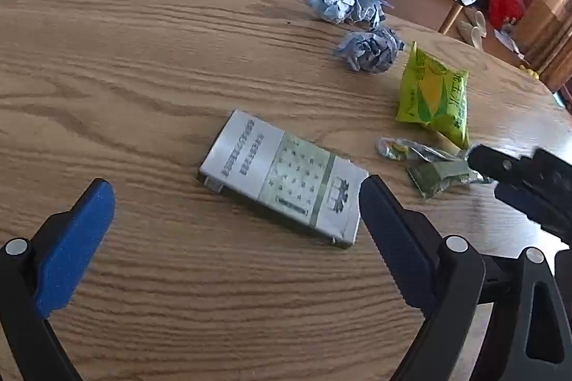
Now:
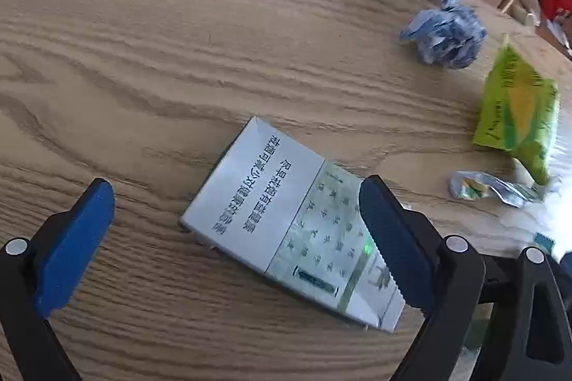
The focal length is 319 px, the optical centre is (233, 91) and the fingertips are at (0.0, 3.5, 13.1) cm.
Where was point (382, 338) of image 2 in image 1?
[349, 256]
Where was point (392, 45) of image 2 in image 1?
[328, 61]
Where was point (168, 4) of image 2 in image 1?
[163, 41]
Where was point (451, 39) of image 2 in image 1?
[370, 51]
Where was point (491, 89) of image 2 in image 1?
[406, 82]
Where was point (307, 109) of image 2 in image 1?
[270, 106]
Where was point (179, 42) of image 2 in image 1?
[175, 66]
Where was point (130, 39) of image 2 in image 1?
[142, 66]
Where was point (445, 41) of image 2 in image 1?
[366, 52]
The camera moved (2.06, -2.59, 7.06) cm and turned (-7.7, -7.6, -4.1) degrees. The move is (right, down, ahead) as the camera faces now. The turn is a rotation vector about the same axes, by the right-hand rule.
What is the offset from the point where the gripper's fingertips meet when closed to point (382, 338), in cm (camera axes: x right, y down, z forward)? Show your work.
Match in image 1: (349, 256)
Lens distortion: too large to triangulate
Depth ~ 9.9 cm
Right of the camera ~ 6.7 cm
Down from the camera ~ 11.1 cm
From the fingertips = (right, down, depth) - fingertips = (6.7, 11.1, 9.9) - (0.0, 3.5, 13.1) = (6.7, 7.6, -3.2) cm
Between the fingers? no
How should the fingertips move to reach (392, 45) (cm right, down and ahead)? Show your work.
Match in image 1: (328, 61)
Lens distortion: too large to triangulate
Depth ~ 18.5 cm
Right of the camera ~ 10.2 cm
Down from the camera ~ -3.0 cm
From the fingertips = (right, down, depth) - fingertips = (10.2, -3.0, 18.5) - (0.0, 3.5, 13.1) = (10.2, -6.5, 5.4) cm
Between the fingers? no
